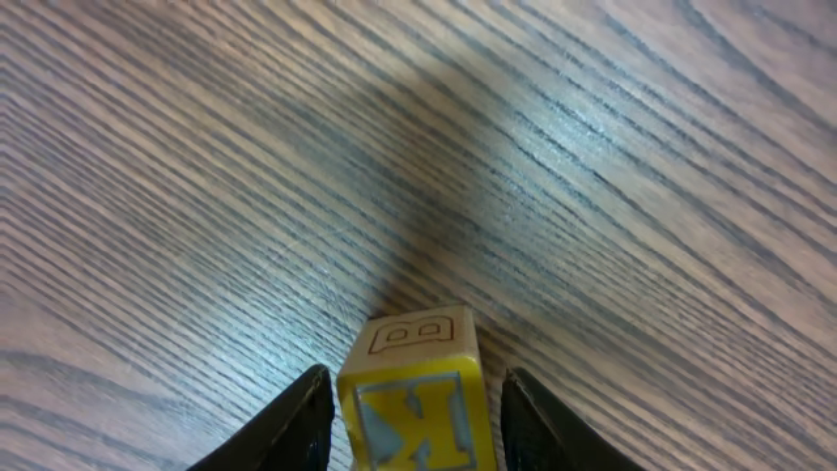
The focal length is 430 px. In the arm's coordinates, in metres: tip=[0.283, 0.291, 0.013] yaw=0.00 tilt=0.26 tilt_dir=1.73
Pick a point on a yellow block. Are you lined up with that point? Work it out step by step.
Yellow block: pixel (419, 391)
Spot straight below the gripper: (414, 389)
Error right in the picture ≈ 0.002 m
Error up in the picture ≈ 0.006 m
Picture right, in the arm's axes = (cos(yaw), sin(yaw)) = (cos(0.00), sin(0.00)) = (1.000, 0.000)
Picture up, in the arm's axes = (-sin(yaw), cos(yaw)) = (0.000, 1.000)
Move = error right × picture right + error up × picture up = 0.002 × (1.000, 0.000) + 0.006 × (0.000, 1.000) = (0.002, 0.006) m
Target = tip + move = (0.283, 0.291) + (0.002, 0.006) = (0.285, 0.297) m
Distance to move = √(0.002² + 0.006²) = 0.006 m
Lined up (within 0.02 m)? 0.006 < 0.02, so yes
